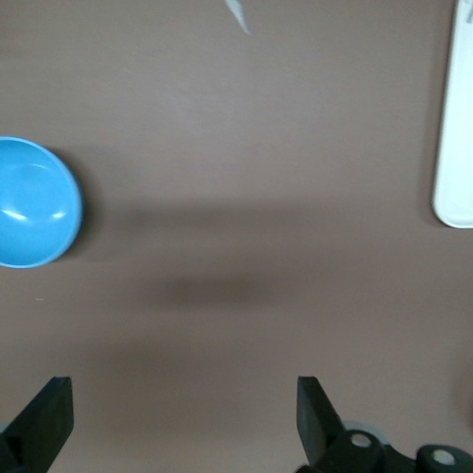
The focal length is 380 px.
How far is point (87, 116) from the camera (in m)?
0.417
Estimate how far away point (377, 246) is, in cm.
45.1
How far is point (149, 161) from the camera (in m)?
0.428
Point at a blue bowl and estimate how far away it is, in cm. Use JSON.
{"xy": [13, 201], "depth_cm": 42.3}
